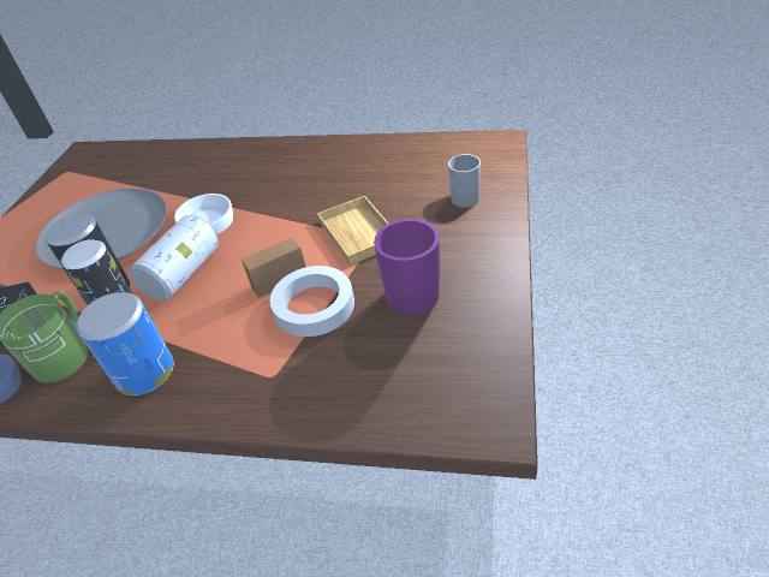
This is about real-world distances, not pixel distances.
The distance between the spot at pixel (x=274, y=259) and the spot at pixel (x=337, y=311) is 121 millimetres.
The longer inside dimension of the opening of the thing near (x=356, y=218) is 117 millimetres.
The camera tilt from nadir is 47°.
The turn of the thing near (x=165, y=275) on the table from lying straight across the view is 66°.
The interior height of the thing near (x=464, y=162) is 62 millimetres.
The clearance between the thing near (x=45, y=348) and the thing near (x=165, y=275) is 78 millimetres.
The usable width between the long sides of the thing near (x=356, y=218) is 78 millimetres.
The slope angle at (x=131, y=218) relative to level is 0°.
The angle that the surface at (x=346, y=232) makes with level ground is 0°.
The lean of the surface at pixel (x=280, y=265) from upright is 0°.
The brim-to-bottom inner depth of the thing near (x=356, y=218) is 16 millimetres.
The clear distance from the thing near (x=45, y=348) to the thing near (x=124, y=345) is 54 millimetres.
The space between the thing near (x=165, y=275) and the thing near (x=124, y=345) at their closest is 80 millimetres.
